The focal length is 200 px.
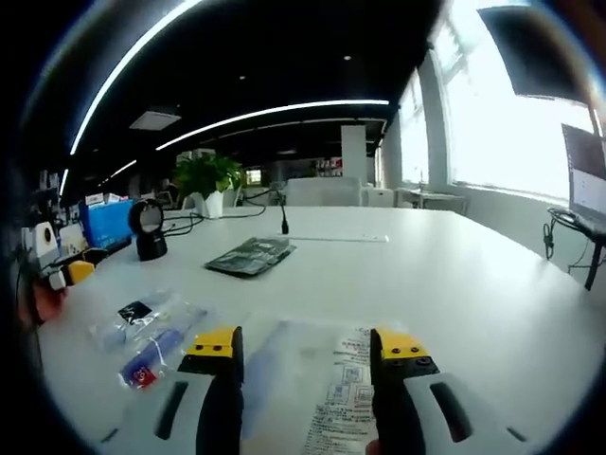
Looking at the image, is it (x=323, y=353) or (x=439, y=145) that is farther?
(x=439, y=145)

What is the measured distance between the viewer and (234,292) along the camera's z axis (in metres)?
0.249

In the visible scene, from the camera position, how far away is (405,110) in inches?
119.04

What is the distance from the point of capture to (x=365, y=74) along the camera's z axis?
8.159 feet

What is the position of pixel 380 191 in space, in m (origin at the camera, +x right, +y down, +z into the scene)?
(0.945, -0.629, 2.791)

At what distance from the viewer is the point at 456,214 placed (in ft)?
2.455

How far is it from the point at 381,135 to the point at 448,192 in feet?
13.765

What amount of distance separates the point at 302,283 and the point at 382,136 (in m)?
5.935

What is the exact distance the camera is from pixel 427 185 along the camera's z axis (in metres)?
2.265

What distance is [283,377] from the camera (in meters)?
0.127

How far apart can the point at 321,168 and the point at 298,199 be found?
4.511 metres

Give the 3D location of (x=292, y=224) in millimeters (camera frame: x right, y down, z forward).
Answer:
(-74, -31, 636)

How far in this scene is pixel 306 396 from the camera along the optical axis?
0.110m

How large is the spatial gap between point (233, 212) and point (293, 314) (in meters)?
0.829

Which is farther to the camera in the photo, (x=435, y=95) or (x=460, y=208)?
(x=435, y=95)

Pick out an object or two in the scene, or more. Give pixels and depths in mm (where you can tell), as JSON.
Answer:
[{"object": "white bench", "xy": [454, 284], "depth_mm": 235}, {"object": "clear printed sheet pack", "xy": [327, 379]}]

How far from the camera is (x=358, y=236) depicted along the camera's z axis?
19.21 inches

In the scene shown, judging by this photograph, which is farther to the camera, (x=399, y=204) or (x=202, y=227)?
(x=399, y=204)
